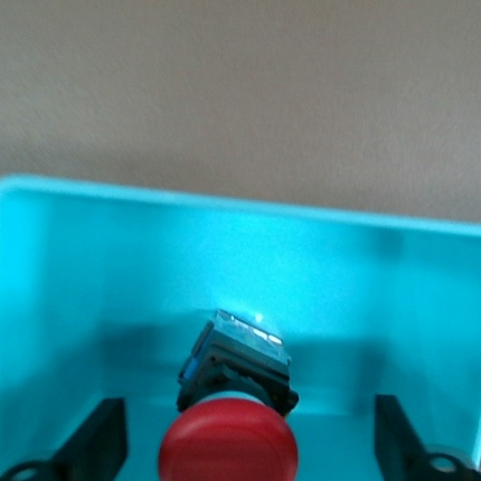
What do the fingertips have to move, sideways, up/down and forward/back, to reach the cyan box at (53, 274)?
6.4 centimetres left; 5.4 centimetres up; 1.9 centimetres back

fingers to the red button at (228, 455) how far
5.0 centimetres

